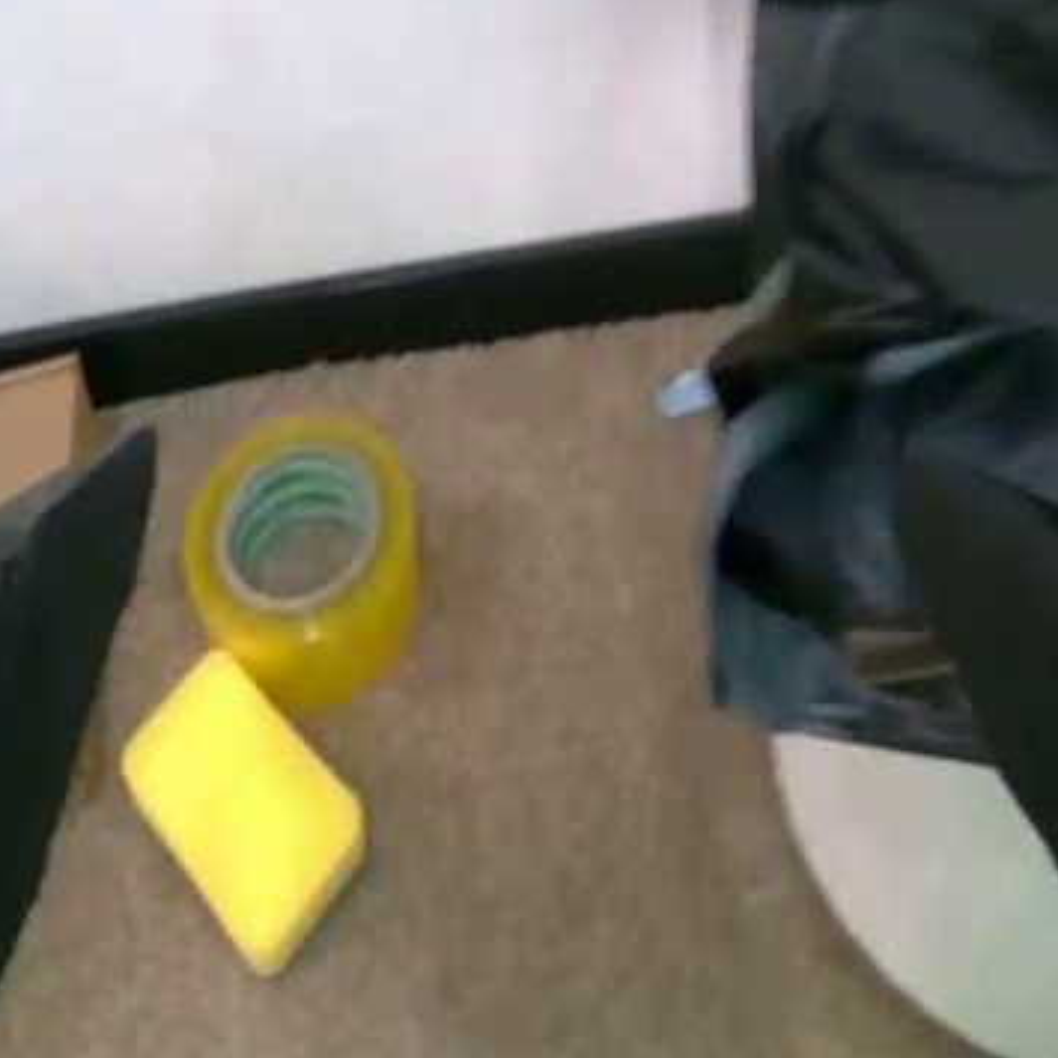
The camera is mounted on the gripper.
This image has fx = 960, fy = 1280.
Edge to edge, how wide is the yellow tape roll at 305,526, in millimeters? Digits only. 120
